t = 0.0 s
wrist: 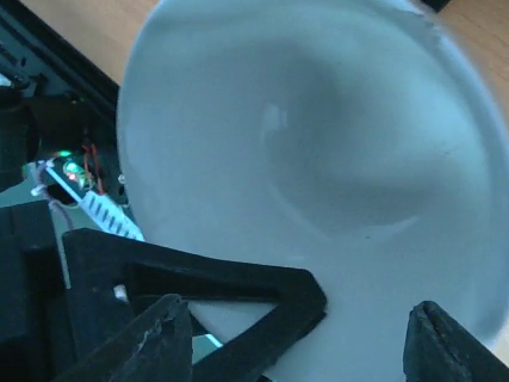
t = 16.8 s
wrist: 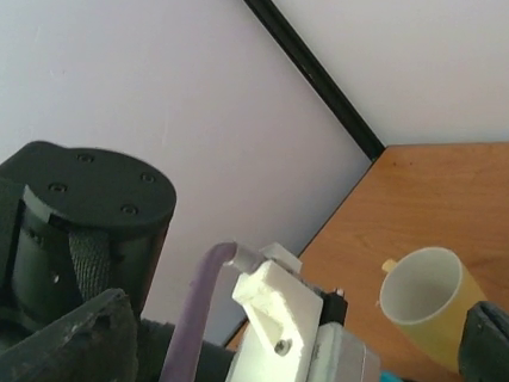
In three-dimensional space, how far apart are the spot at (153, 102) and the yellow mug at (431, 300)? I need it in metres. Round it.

Straight line: 0.51 m.

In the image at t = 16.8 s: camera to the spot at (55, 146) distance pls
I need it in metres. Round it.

I'd estimate 0.20 m.

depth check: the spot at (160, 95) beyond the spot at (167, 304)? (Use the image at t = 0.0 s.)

Yes

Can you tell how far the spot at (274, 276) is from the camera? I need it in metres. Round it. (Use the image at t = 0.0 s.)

0.15 m.

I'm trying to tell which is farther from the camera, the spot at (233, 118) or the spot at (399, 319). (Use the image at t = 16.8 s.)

The spot at (233, 118) is further away.

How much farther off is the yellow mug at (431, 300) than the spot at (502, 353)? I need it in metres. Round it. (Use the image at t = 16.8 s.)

Roughly 0.35 m farther from the camera.

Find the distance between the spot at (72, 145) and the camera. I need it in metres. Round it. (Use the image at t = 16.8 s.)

The camera is 0.70 m from the spot at (72, 145).

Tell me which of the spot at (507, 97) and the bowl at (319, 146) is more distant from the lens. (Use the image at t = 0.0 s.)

That would be the spot at (507, 97).

